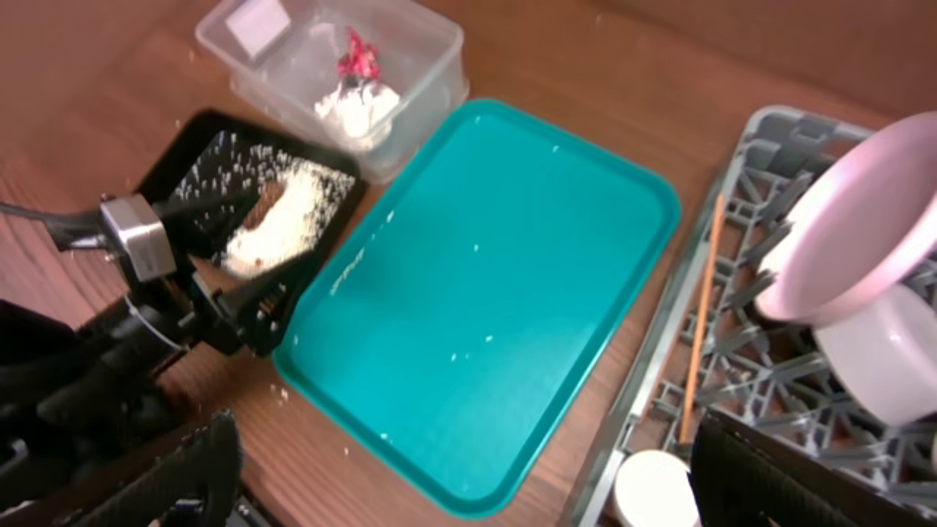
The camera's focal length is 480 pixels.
Input: Do we move right or left to line up with the cup @ (655, 491)?
[1] right
[2] left
Output: 1
Input: What is the projected distance from the fingertips to the cup @ (655, 491) along the approach direction?
[1] 23.1 cm
[2] 45.9 cm
[3] 32.6 cm
[4] 16.4 cm
Output: 4
Input: As the gripper's camera sees it, which way, up or down, to aim at the cup @ (655, 491)?
[1] down
[2] up
Output: 1
